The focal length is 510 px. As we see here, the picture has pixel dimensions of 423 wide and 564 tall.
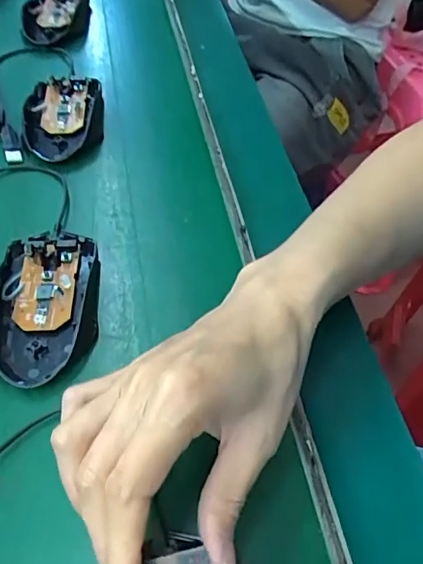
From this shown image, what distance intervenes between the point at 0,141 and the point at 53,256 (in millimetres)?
150

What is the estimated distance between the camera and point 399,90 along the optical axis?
3.402ft

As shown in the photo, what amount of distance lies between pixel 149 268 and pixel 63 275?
0.057m

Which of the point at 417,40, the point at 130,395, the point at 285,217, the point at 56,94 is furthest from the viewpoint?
the point at 417,40

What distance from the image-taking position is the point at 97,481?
18.9 cm

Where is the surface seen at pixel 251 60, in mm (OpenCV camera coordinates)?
(64, -365, 867)

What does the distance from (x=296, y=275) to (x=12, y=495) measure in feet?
0.588

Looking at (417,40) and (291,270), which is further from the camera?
(417,40)

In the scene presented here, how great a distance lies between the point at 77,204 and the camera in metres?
0.372

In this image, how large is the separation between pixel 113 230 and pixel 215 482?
0.683ft

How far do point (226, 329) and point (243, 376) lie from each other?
0.085ft

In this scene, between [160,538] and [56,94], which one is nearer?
[160,538]

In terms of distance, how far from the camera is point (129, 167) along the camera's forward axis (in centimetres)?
42.0

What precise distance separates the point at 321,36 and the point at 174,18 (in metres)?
0.350

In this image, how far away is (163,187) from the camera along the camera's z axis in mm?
402

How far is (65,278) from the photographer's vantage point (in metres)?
0.325

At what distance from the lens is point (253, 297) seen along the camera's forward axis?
240mm

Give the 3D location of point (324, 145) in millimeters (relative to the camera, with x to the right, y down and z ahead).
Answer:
(185, -225, 865)

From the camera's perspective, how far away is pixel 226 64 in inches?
19.04

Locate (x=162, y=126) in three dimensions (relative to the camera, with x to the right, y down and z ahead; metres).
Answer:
(-0.046, -0.142, 0.473)

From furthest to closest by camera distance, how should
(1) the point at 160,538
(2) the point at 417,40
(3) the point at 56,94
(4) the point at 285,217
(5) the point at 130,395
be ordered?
(2) the point at 417,40, (3) the point at 56,94, (4) the point at 285,217, (1) the point at 160,538, (5) the point at 130,395

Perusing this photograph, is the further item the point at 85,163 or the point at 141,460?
the point at 85,163

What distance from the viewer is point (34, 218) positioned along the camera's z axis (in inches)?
14.22
